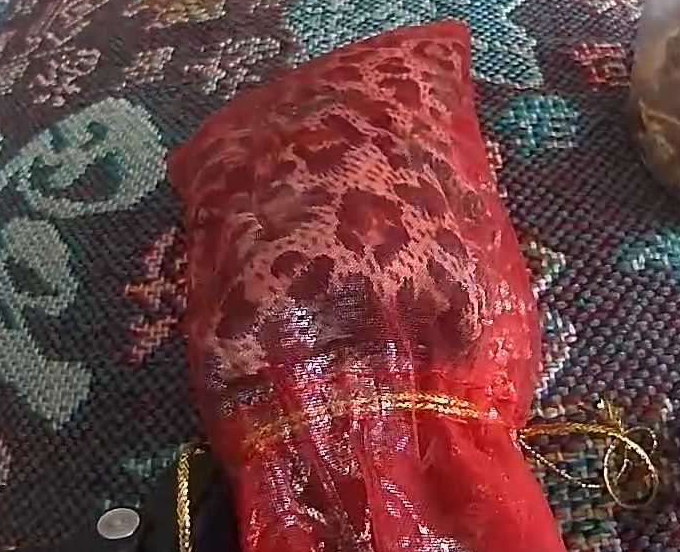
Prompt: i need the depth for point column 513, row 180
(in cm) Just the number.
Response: 15.0

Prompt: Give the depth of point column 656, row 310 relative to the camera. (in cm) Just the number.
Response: 12.1

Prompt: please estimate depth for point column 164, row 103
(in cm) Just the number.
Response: 20.1

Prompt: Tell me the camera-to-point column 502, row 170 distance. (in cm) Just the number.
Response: 15.2

